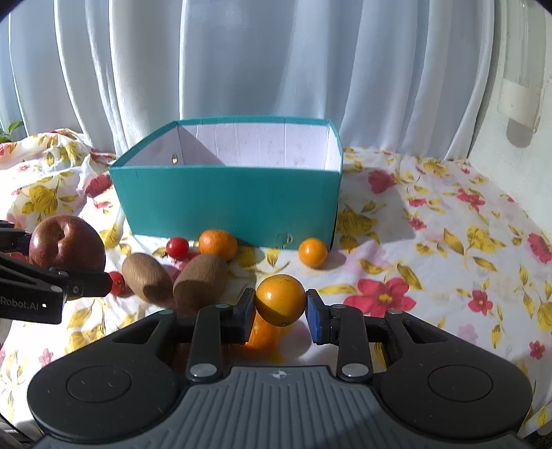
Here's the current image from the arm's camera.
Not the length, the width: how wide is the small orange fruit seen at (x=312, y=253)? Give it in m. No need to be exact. Roughly 0.03 m.
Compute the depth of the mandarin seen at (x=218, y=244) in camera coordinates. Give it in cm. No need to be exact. Roughly 27 cm.
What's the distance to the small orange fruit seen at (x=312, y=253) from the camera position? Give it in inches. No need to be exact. Roughly 11 in.
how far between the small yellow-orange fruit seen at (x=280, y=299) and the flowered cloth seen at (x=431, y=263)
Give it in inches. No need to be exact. Roughly 10 in.
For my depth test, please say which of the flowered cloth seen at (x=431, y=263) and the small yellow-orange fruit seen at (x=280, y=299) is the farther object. The flowered cloth.
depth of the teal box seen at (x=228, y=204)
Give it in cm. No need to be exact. Roughly 28 cm.
